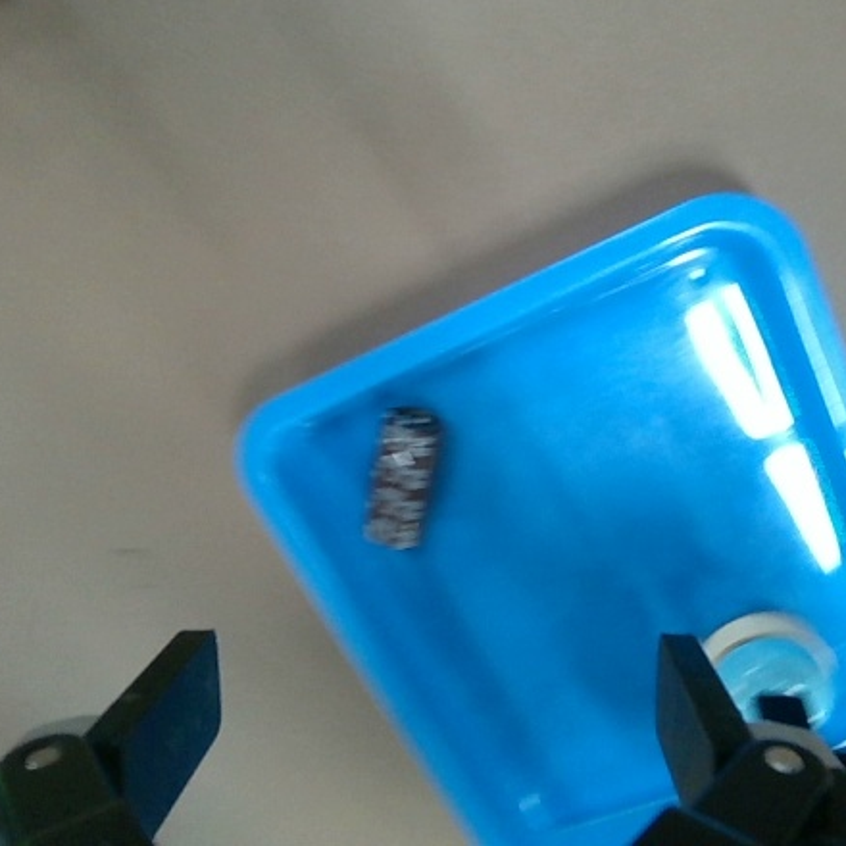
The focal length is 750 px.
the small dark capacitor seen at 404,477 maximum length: 2.6 inches
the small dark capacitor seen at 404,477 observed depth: 13.2 inches
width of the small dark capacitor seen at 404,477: 1.1 inches
